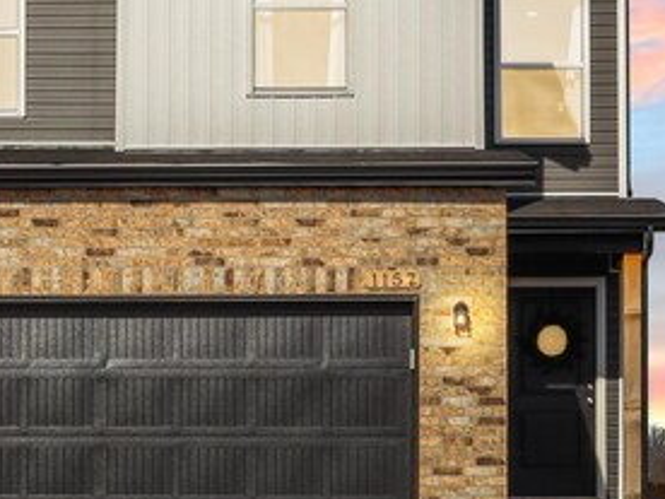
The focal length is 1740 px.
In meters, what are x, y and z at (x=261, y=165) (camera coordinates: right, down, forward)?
(-0.69, -0.82, 16.91)

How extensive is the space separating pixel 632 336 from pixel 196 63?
241 inches

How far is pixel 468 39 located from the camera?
17945 mm

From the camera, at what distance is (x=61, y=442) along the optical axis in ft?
56.4

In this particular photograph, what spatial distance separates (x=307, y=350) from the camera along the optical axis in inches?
681

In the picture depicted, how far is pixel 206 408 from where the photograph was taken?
17273 millimetres

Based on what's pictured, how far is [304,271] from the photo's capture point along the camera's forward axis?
1715cm

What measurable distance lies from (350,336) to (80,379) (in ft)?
8.93

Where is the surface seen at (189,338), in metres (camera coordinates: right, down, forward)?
(-1.43, 0.89, 17.27)

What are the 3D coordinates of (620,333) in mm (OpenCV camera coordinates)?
(3472, 1018, 21329)

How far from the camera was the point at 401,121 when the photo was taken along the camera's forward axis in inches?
704

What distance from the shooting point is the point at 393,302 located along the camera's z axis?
1730cm

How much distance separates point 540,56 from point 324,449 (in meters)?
6.23

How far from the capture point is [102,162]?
17.0 meters

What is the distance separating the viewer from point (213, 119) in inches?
704

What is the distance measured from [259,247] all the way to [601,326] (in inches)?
242

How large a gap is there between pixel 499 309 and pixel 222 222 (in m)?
2.85

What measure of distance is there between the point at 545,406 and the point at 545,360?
564mm
